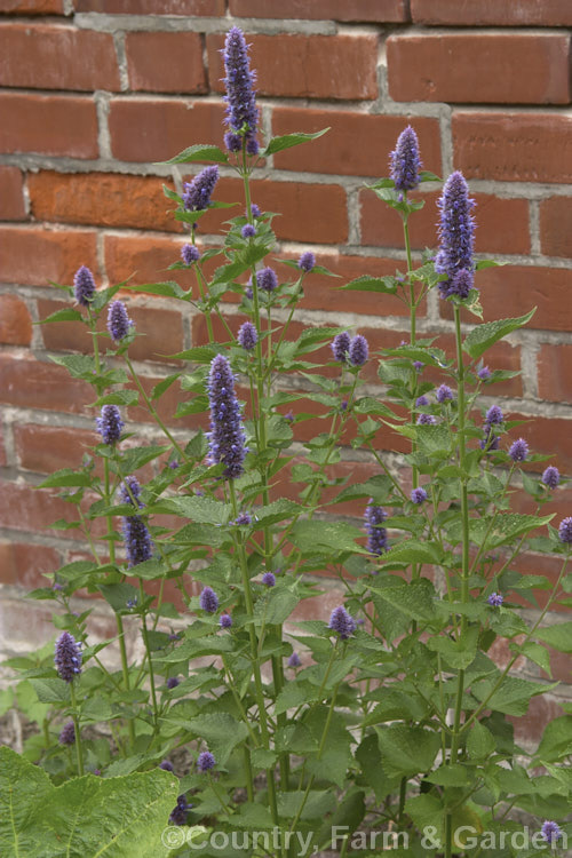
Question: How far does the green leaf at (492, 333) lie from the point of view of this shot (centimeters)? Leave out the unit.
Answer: 171.0

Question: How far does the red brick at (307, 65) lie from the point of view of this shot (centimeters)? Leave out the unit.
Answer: 227.2

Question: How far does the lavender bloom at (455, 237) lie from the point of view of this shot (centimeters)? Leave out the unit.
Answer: 168.4

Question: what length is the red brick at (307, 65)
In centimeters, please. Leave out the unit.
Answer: 21.9

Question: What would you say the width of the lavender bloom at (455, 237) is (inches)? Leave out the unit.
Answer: 1.3

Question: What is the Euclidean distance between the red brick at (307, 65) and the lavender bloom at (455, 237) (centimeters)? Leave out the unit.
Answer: 67.0

